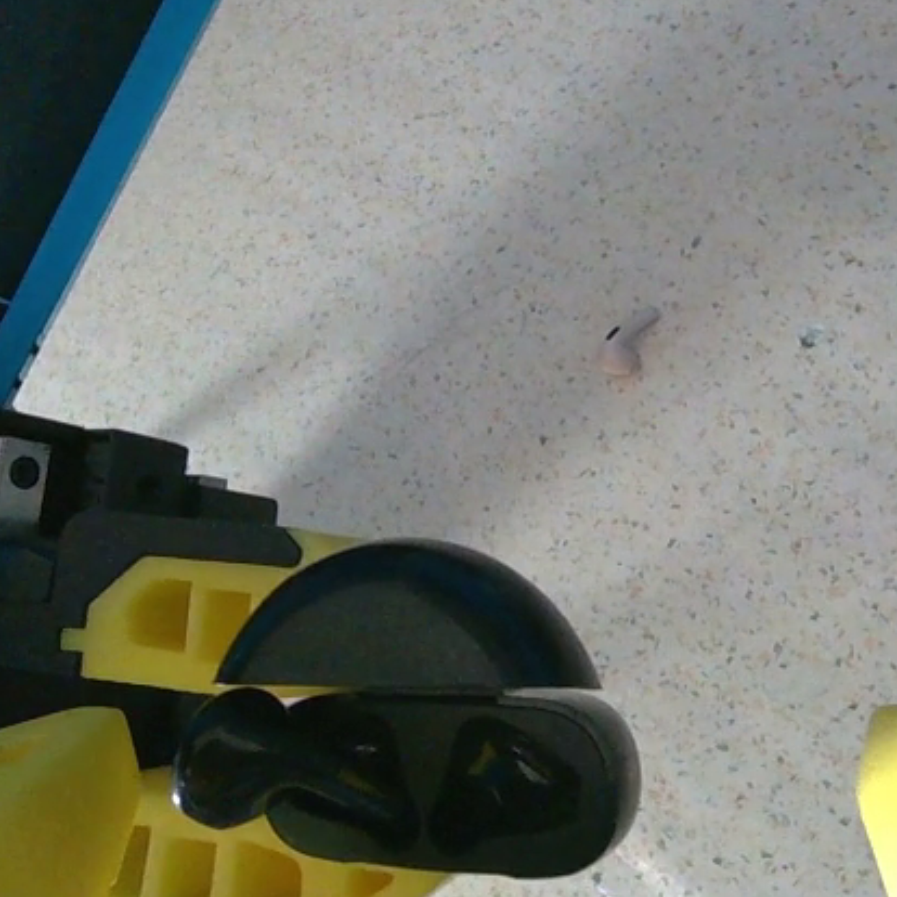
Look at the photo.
Hey, are your fingertips off to the right of the pale pink earbud at [629, 339]? True or false?

false

To place the glossy black earbud at [293, 761] at the black charging case at [523, 826], which direction across the image would it travel, left or right?

right

compared to the glossy black earbud at [293, 761], is the pale pink earbud at [629, 339] closer to or farther from the camera?

farther

If the black charging case at [523, 826] were pushed to the pale pink earbud at [629, 339], would it move closer to the viewer or farther from the viewer?

farther

Image-space vertical direction needed to move the black charging case at [523, 826] onto the pale pink earbud at [629, 339]: up or down?

up

